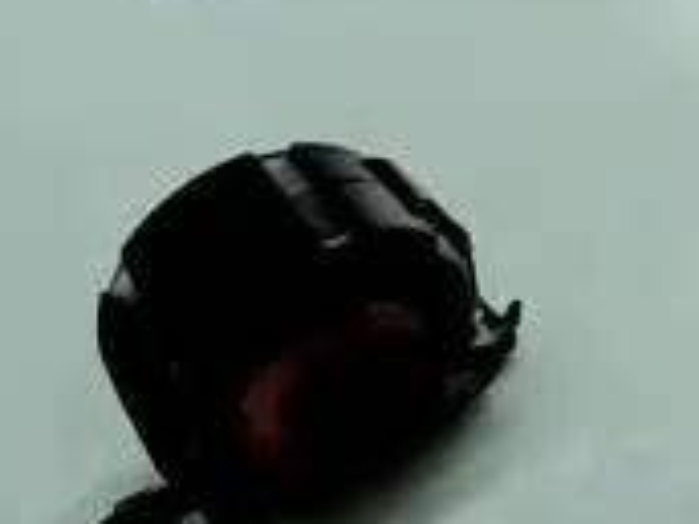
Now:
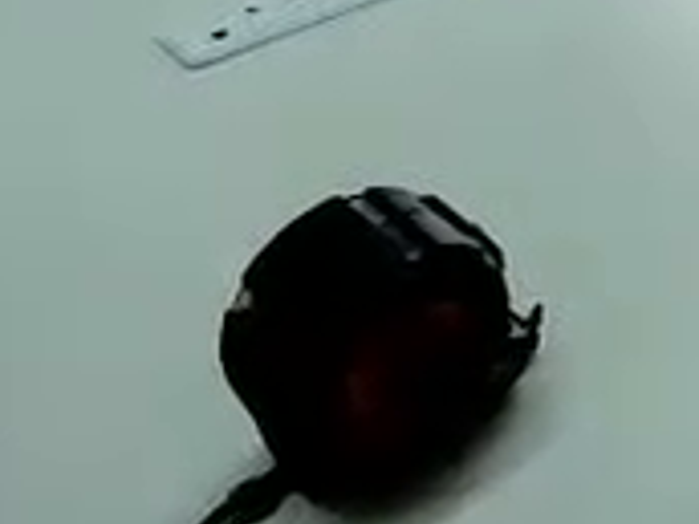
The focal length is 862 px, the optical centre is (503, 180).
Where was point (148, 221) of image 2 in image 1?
[83, 159]
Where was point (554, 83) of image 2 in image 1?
[564, 28]
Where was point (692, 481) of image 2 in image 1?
out of view
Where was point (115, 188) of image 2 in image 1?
[54, 120]
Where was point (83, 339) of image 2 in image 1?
out of view
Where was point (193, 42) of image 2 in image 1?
out of view
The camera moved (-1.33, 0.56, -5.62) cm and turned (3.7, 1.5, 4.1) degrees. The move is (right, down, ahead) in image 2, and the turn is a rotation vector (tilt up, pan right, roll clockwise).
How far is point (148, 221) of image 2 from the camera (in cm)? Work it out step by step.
Same point in image 1: (83, 159)
Lens distortion: too large to triangulate
Depth by eye ≈ 35.7 cm
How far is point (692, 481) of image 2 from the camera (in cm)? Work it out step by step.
Same point in image 1: out of view, so can't triangulate
Depth by eye ≈ 26.4 cm
